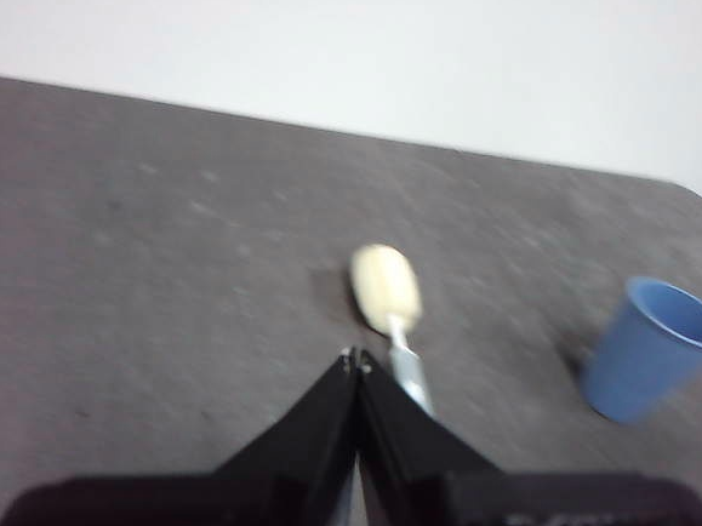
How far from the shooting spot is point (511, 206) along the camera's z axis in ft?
2.52

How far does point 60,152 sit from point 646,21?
80.6 centimetres

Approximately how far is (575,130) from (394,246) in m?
0.49

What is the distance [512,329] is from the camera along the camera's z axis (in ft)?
1.77

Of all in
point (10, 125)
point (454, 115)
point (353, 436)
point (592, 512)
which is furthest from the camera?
point (454, 115)

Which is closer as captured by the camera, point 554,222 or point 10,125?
point 10,125

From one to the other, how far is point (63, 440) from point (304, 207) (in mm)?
350

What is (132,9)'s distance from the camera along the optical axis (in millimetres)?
638

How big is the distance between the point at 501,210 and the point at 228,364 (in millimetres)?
478

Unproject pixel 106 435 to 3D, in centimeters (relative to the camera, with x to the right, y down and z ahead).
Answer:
(-14.5, 10.3, 33.1)

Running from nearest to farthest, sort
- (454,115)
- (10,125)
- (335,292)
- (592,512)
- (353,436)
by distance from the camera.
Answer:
(592,512)
(353,436)
(335,292)
(10,125)
(454,115)

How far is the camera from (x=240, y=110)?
2.449ft

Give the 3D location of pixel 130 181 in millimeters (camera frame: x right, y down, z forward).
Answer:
(-220, -82, 553)

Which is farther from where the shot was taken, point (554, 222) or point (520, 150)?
point (520, 150)

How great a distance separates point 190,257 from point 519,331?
0.32 m

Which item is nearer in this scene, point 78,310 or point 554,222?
point 78,310

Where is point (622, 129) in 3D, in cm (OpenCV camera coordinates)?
(45.7, -22.6, 92.5)

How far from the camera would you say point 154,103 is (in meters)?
0.70

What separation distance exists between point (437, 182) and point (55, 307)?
0.51 meters

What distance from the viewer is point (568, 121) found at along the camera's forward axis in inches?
34.98

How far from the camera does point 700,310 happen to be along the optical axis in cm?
44.4

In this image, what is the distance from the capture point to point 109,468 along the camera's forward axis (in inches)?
12.44

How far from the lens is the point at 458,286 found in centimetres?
57.2
